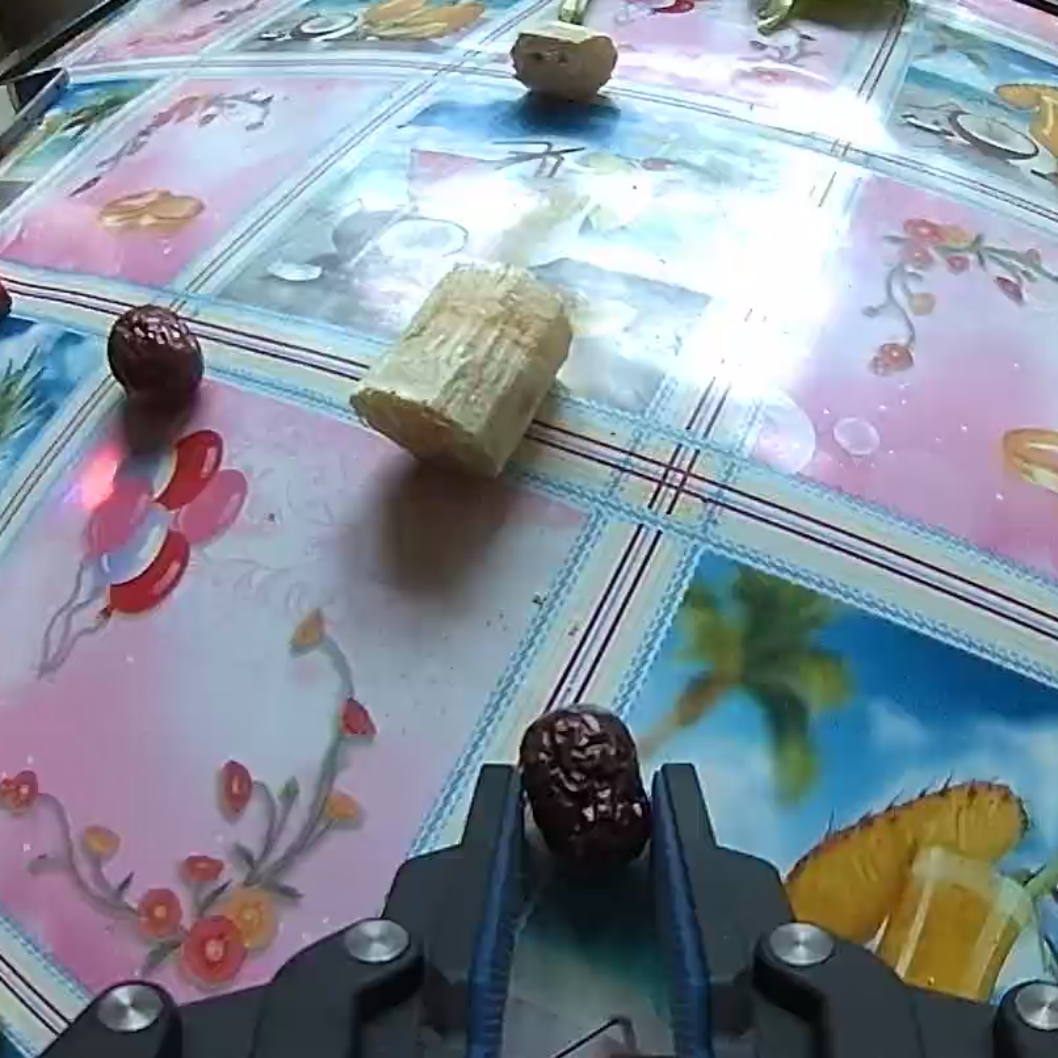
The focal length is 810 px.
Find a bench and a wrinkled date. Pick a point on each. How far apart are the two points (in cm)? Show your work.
Bench: pixel (852, 410), depth ≈ 16.2 cm
Wrinkled date: pixel (586, 782), depth ≈ 11.4 cm
Gap in the image plane ≈ 8.7 cm
Depth gap = 16.2 - 11.4 = 4.8 cm
Straight-line distance = √(gap in the image plane² + depth gap²) = √(8.7² + 4.8²) = 9.9 cm
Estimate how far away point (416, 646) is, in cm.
14.2
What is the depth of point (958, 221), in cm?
19.4
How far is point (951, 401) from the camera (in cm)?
16.3
